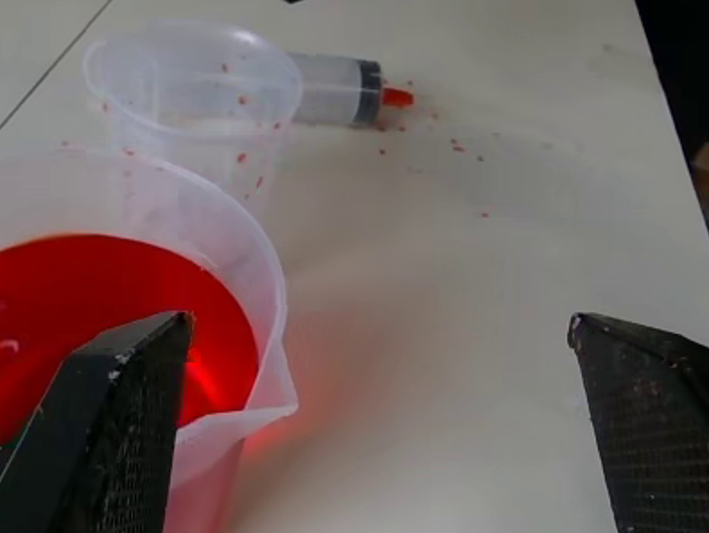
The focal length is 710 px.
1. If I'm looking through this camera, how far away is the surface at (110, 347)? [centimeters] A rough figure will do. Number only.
8
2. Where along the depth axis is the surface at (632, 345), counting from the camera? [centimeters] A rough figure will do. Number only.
8
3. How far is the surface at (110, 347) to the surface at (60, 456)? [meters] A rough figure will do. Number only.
0.02
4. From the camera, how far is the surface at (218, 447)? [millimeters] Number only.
160
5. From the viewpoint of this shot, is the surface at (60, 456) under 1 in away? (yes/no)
no
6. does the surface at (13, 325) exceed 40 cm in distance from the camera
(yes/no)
no
